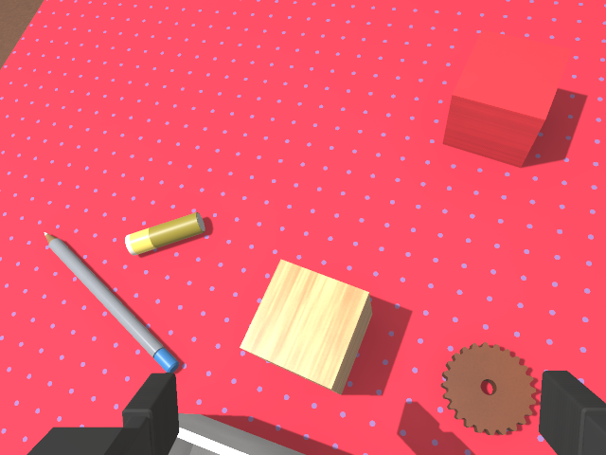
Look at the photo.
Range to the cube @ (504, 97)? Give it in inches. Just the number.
10
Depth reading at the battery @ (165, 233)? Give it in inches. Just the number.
12
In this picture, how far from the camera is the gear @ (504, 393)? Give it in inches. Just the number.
9
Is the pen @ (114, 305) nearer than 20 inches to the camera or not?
yes
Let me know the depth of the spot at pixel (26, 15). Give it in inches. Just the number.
75
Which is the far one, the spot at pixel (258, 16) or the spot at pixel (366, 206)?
spot at pixel (258, 16)
